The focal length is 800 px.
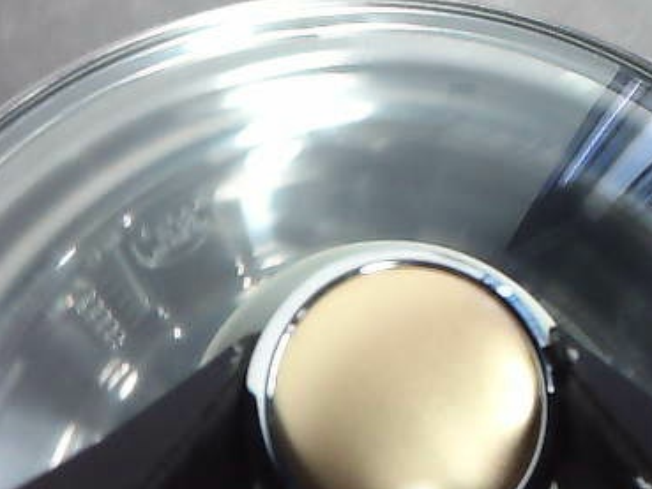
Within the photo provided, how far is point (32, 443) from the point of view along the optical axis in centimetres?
19.4

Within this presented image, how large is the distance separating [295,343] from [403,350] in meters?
0.014

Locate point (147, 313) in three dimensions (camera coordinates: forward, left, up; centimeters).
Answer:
(20.3, 4.3, -1.7)

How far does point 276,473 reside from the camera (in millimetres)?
104

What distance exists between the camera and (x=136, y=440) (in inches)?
3.85

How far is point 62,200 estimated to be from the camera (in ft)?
0.602

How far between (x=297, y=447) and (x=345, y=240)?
10.9 centimetres

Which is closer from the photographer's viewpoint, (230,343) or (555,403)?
(555,403)

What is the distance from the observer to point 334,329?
109 millimetres

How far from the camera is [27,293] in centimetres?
18.6

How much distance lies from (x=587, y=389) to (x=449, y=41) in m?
0.109

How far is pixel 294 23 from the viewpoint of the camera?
185 mm

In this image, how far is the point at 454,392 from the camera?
104 millimetres

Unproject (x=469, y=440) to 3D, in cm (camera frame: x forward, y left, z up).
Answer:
(10.1, -1.8, -2.5)

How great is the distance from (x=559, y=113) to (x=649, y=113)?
0.068 feet

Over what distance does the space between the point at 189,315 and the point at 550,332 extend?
0.115 meters

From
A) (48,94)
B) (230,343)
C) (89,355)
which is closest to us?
(230,343)

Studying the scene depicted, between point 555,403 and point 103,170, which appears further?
point 103,170

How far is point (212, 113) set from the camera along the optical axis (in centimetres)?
19.1

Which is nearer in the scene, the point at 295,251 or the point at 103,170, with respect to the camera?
the point at 103,170

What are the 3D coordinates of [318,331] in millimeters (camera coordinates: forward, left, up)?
(109, 1, -12)

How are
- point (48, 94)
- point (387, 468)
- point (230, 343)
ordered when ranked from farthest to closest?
1. point (48, 94)
2. point (230, 343)
3. point (387, 468)

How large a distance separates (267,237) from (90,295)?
0.142 feet
